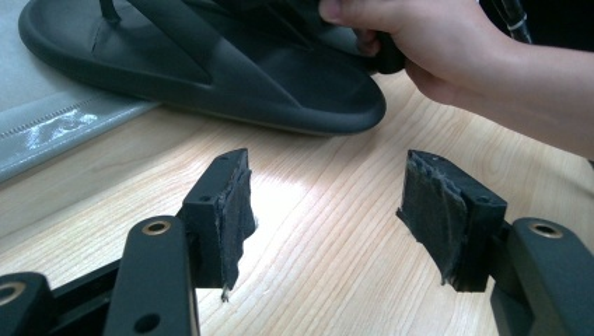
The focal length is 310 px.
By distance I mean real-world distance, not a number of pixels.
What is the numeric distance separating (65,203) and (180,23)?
0.138 metres

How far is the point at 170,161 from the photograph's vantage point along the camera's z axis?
0.691ft

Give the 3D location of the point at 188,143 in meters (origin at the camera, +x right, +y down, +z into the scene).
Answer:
(-0.080, -0.018, 0.223)

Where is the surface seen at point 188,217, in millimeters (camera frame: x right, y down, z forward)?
(-26, 12, 73)

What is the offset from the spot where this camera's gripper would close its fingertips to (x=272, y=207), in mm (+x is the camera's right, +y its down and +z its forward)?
(-27, 26, 102)

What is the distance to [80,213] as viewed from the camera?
0.575 feet

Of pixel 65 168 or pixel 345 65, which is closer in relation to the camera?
pixel 65 168

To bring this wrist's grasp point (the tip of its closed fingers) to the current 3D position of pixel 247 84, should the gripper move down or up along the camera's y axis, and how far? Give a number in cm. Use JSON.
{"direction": "up", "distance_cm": 6.0}

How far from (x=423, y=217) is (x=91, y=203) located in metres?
0.183

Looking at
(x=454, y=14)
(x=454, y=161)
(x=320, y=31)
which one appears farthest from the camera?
(x=454, y=161)

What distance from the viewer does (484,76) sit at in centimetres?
21.3

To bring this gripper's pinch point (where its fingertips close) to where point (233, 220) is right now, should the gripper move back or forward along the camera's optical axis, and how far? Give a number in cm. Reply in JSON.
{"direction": "back", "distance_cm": 2.7}

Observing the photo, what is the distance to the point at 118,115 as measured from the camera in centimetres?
21.1

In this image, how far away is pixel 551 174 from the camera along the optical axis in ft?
1.116

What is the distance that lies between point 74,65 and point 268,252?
0.597ft

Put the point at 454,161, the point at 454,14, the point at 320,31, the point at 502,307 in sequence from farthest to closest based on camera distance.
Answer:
the point at 454,161 → the point at 320,31 → the point at 454,14 → the point at 502,307

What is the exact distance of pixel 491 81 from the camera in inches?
8.41

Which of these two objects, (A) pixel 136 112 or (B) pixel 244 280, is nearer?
(B) pixel 244 280

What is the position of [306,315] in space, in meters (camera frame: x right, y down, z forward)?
(0.005, 0.088, 0.180)

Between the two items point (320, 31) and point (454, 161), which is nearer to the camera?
point (320, 31)

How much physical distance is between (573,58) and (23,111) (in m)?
0.366

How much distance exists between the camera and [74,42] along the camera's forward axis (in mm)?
211

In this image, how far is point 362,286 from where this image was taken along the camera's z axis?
0.659ft

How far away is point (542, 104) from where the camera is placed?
213mm

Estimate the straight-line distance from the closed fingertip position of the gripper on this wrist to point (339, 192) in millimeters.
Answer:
131

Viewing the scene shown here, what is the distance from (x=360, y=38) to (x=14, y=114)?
248mm

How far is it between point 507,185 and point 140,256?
1.137 feet
